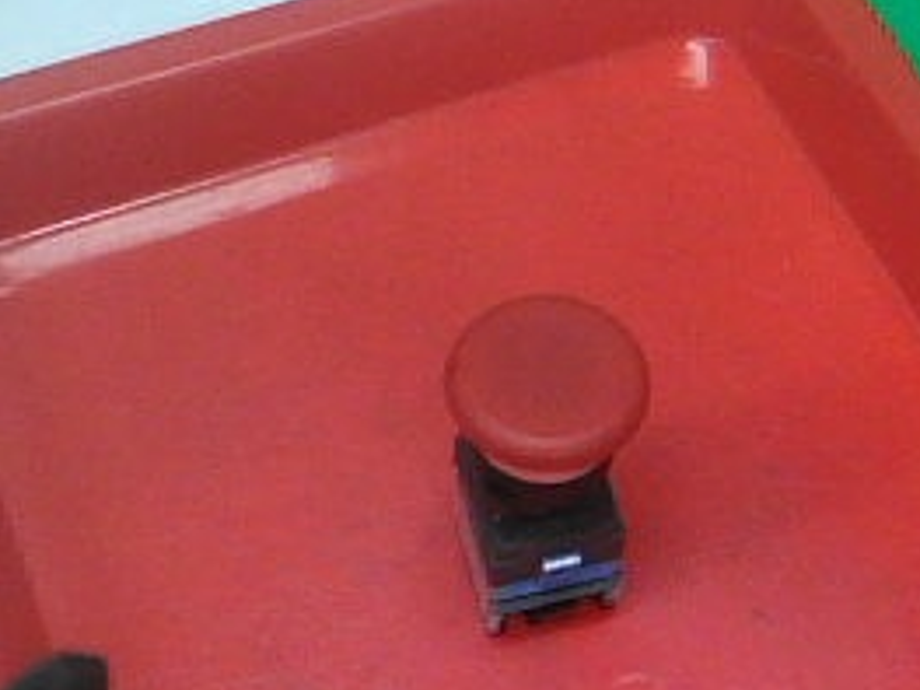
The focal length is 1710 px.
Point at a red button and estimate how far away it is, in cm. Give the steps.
Pixel: (547, 376)
Edge pixels: (483, 312), (611, 456)
Apparent size = √((611 − 483)² + (456 − 312)²) = 193 px
Real size ≈ 3.8 cm
Depth = focal length × real size / apparent size = 1710 × 3.8 / 193 = 33.7 cm
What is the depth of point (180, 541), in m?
0.376
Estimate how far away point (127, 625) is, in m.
0.364
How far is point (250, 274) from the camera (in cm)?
41.6
